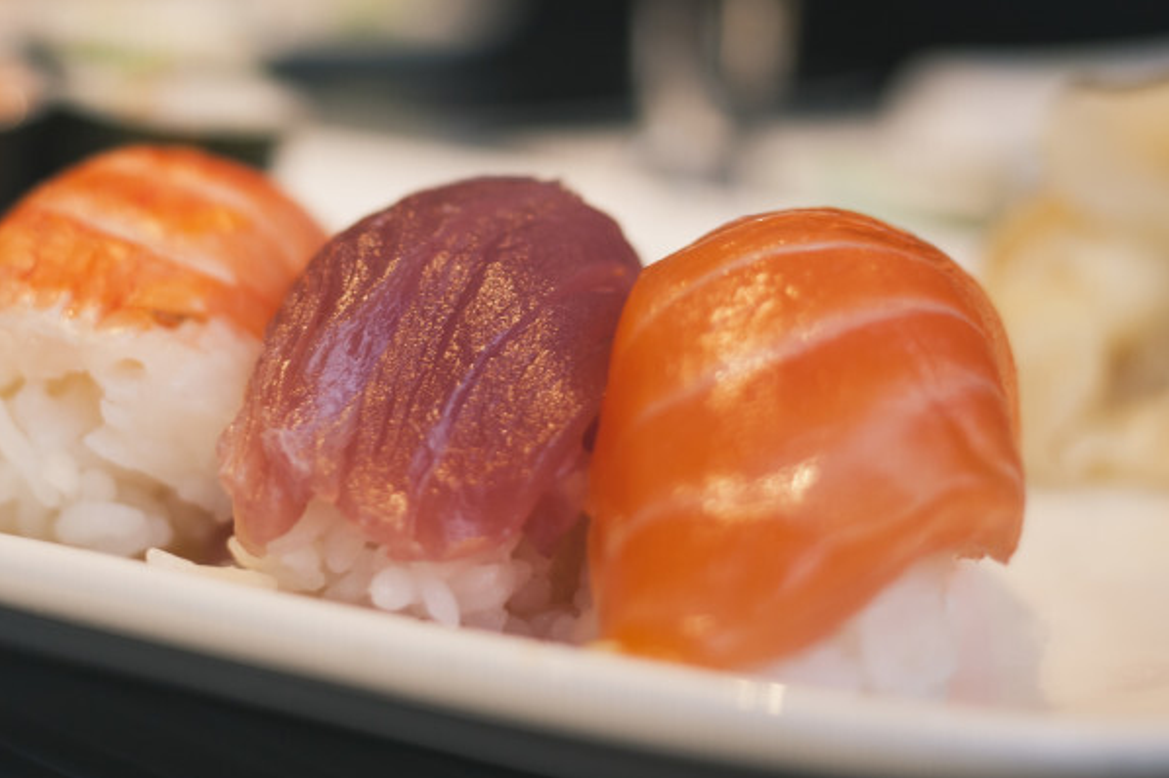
**Question:** the nigiri sushi @ (810, 460) how wide
Use mm. Return JSON.
**Answer:** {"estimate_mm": 33}

